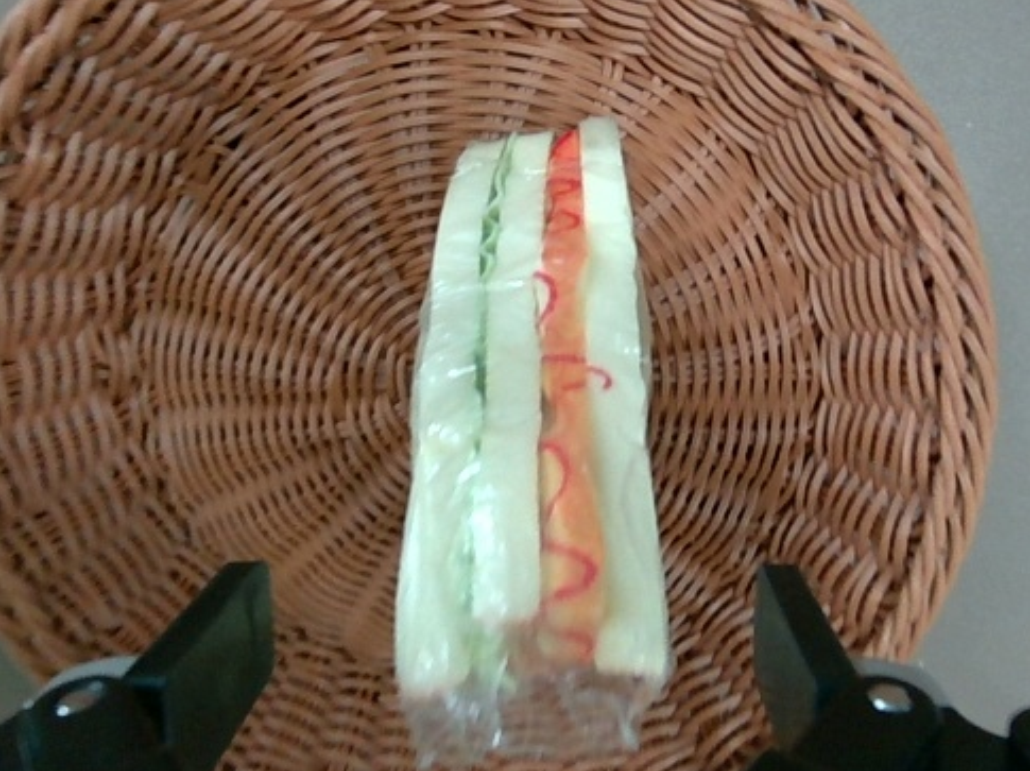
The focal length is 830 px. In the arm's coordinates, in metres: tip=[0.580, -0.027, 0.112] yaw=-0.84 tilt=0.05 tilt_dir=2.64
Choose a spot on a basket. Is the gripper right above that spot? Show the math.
Basket: pixel (173, 217)
Where the gripper would land: (520, 576)
Gap right in the picture ≈ -0.118 m
Gap up in the picture ≈ 0.066 m
Picture right, in the arm's axes = (cos(yaw), sin(yaw)) = (cos(-0.84), sin(-0.84)) = (0.667, -0.745)
Picture up, in the arm's axes = (-sin(yaw), cos(yaw)) = (0.745, 0.667)
Move = gap right × picture right + gap up × picture up = -0.118 × (0.667, -0.745) + 0.066 × (0.745, 0.667) = (-0.030, 0.132) m
New position = tip + move = (0.580, -0.027) + (-0.030, 0.132) = (0.550, 0.105) m
Length of the move = √((-0.030)² + 0.132²) = 0.135 m
Lined up (within 0.02 m)? 0.135 ≥ 0.02, so no
